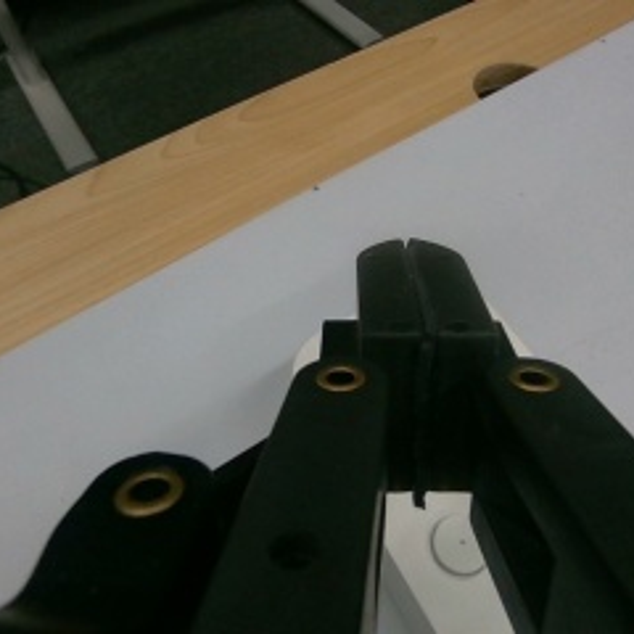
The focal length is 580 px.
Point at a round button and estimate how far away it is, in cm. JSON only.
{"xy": [455, 548], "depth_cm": 14.2}
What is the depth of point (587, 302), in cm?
22.1
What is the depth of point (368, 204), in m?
0.25
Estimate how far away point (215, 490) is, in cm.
6.4
